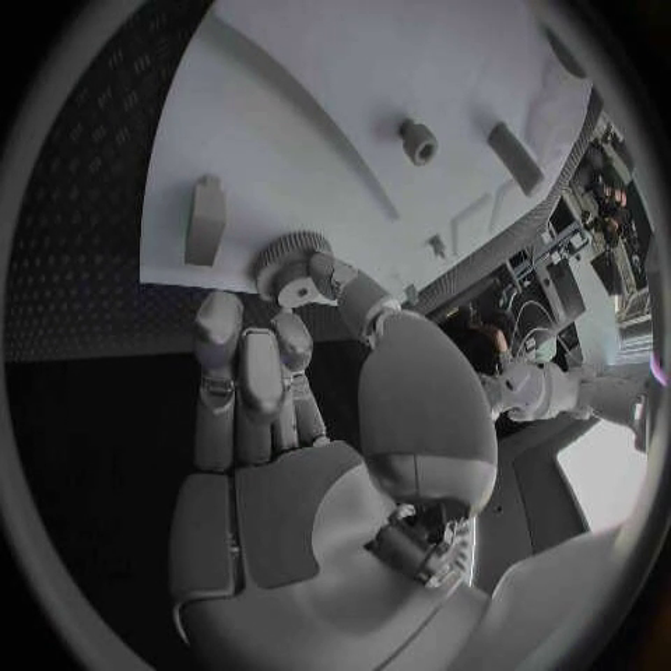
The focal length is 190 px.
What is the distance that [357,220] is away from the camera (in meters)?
0.119

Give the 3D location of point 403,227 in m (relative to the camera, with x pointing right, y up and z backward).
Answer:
(0.062, 0.073, -0.143)

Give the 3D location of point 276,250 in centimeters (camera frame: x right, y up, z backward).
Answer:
(-3.2, 4.0, -10.6)

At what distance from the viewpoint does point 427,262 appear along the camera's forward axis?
23.0cm

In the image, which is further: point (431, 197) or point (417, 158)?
point (431, 197)

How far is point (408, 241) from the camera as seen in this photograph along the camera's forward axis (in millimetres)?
167

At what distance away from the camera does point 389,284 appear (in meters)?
0.247

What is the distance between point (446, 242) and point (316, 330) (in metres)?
0.213

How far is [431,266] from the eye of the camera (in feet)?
0.813

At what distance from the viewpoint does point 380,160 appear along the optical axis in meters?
0.071

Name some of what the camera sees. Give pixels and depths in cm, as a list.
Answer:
- small grey toothed gear wheel (290,260): 11.1 cm

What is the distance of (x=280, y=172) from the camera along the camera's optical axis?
73 mm

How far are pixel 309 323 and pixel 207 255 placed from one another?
19.8 cm

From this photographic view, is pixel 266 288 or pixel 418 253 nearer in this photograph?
pixel 266 288

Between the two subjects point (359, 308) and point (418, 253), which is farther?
point (418, 253)

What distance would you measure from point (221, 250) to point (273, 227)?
3.2 cm

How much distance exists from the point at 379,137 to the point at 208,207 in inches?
2.76

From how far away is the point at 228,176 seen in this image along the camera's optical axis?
0.207 feet
